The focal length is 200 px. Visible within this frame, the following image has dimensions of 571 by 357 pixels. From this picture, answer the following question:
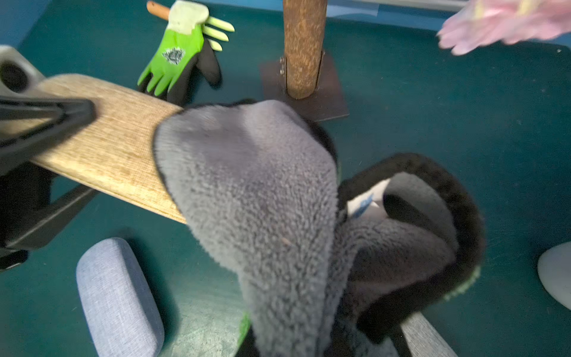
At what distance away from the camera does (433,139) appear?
0.346 meters

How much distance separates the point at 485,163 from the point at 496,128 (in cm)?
7.4

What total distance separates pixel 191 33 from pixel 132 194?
16.69 inches

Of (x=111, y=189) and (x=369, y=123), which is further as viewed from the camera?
(x=369, y=123)

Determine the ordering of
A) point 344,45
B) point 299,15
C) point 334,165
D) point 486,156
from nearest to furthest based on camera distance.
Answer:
1. point 334,165
2. point 299,15
3. point 486,156
4. point 344,45

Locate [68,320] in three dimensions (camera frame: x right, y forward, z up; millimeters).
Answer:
(-302, 279, -192)

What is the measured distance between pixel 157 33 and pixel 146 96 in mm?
423

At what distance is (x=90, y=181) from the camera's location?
0.124 m

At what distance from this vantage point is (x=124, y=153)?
0.422ft

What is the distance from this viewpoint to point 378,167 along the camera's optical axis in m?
0.077

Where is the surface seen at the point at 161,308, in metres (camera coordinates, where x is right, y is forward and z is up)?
(-0.172, 0.278, -0.176)

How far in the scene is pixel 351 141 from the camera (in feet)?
1.144

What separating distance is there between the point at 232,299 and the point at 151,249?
14.2 centimetres

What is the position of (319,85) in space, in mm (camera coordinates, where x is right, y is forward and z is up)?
(68, 387, 157)

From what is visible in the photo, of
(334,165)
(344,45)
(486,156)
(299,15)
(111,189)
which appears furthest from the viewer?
(344,45)

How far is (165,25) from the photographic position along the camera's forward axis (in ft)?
1.516

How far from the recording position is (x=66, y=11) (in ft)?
1.634

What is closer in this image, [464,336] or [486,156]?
[464,336]

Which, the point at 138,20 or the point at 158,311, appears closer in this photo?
the point at 158,311

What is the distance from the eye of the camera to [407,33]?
0.426 m

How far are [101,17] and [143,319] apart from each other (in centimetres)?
63.1

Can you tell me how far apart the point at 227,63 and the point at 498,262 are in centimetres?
55.0

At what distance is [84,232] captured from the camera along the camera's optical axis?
0.315 m
